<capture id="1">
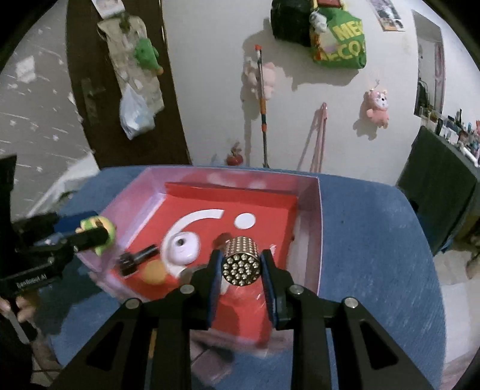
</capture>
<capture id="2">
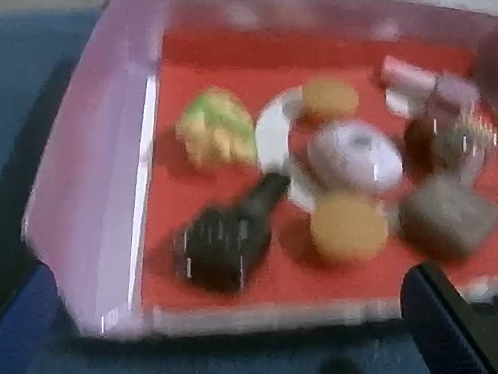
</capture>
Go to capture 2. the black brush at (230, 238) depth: 188 millimeters
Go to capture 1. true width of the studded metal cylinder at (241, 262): 22 millimeters
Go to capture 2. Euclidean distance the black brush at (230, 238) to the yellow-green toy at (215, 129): 67 millimeters
